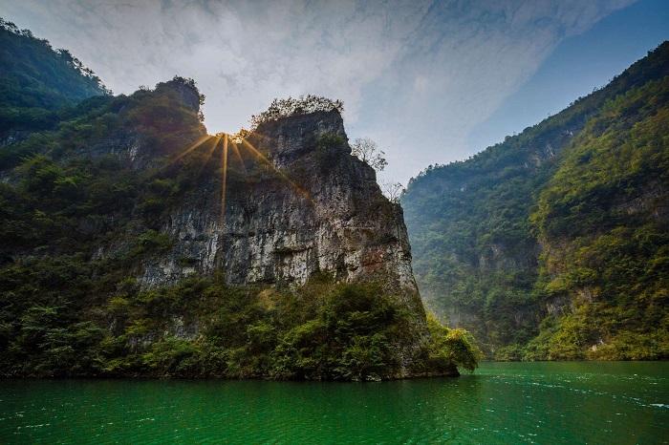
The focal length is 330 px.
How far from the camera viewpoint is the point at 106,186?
131 ft

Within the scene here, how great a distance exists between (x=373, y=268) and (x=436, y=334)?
24.4 feet

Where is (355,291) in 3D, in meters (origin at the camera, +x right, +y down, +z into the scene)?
(1.62, 5.47, 26.38)

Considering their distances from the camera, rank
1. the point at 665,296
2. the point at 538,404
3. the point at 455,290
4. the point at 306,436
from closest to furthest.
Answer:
the point at 306,436, the point at 538,404, the point at 665,296, the point at 455,290

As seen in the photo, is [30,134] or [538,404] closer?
[538,404]

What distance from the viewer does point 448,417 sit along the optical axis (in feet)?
37.3

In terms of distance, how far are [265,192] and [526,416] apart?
33388 millimetres

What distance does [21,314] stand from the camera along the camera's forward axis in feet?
87.8

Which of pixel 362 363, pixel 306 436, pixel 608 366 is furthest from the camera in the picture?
pixel 608 366

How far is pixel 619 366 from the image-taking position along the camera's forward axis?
31422mm

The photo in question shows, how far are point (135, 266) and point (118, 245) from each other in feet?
12.3

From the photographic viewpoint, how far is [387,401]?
14.5m

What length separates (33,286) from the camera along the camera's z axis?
1141 inches

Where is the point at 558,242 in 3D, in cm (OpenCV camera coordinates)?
(4252, 372, 6344)

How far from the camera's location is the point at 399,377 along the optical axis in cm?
2330

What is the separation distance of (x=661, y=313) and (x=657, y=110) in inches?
1900

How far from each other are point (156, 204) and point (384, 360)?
31561mm

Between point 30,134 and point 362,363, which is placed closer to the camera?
point 362,363

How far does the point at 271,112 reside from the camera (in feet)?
152

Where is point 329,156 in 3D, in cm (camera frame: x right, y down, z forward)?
(-60, -757, 3809)

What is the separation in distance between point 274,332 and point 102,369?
12.8 m

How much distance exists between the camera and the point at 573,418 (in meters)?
11.1

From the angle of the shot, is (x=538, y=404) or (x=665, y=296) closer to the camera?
(x=538, y=404)
